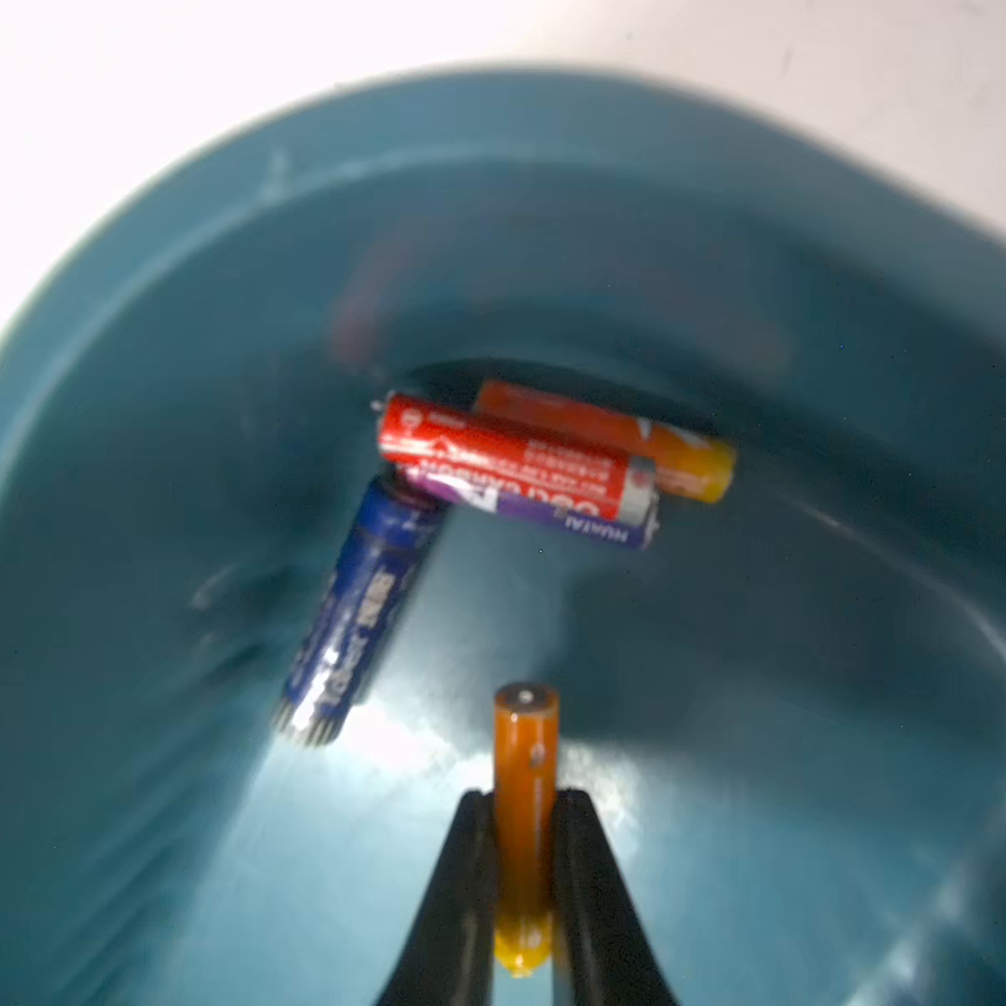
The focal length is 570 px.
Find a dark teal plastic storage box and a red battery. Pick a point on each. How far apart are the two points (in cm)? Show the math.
Dark teal plastic storage box: pixel (935, 686), depth ~ 10.4 cm
Red battery: pixel (516, 458), depth ~ 8.8 cm
Gap in the image plane ~ 8.6 cm
Depth gap = 10.4 - 8.8 = 1.6 cm
Total distance = sqrt(gap in the image plane**2 + depth gap**2) = sqrt(8.6**2 + 1.6**2) = 8.7 cm
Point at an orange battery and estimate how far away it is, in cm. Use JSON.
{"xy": [527, 703], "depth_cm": 8.8}
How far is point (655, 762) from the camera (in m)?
0.11
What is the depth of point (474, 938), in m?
0.07
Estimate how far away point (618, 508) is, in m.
0.09
